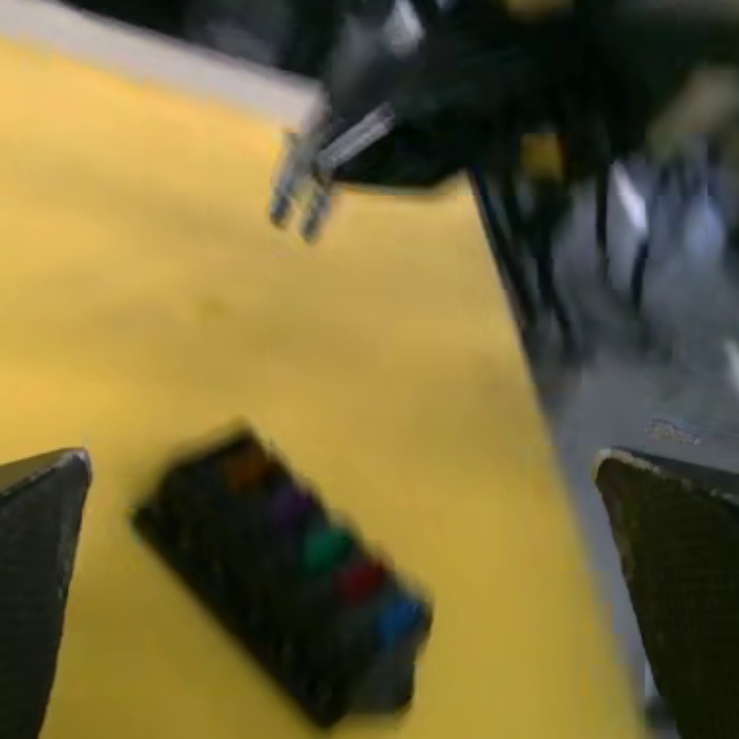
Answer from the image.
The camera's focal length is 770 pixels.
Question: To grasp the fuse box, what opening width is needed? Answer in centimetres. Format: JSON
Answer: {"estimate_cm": 5.0}

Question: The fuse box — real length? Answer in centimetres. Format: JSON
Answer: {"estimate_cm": 10.6}

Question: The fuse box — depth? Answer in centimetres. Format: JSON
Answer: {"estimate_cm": 23.0}

